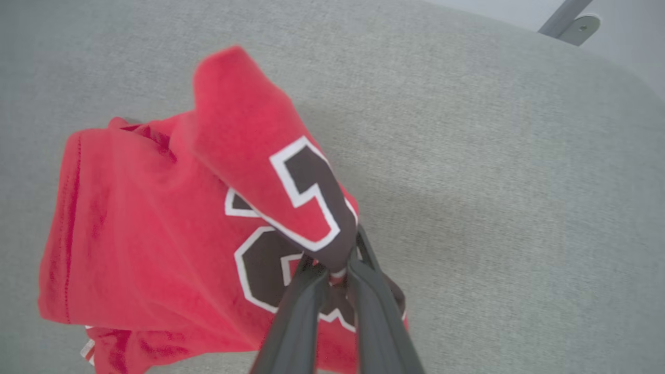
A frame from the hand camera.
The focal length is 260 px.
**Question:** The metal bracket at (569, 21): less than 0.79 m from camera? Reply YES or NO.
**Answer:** YES.

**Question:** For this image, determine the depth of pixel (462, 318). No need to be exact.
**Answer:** It's 0.18 m away.

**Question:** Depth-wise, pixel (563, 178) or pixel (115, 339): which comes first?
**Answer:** Pixel (115, 339) is in front.

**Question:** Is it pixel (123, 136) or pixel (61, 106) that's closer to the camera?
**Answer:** Pixel (123, 136) is in front.

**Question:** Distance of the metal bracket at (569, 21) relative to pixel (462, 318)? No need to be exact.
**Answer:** approx 0.50 m

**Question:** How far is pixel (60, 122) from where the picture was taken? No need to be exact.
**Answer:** Roughly 0.21 m.

